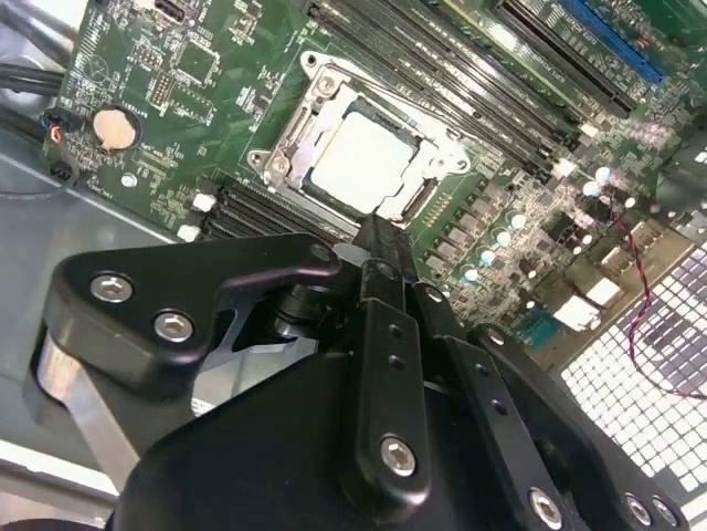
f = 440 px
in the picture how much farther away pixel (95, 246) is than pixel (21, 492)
3.5 inches behind.
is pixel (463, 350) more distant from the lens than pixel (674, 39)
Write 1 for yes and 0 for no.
0
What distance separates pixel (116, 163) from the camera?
9.1 inches or so.
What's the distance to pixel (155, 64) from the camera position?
Looks like 8.2 inches.
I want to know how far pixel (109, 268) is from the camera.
That's 2.9 inches.
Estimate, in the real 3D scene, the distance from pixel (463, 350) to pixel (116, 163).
Approximately 8.4 inches.
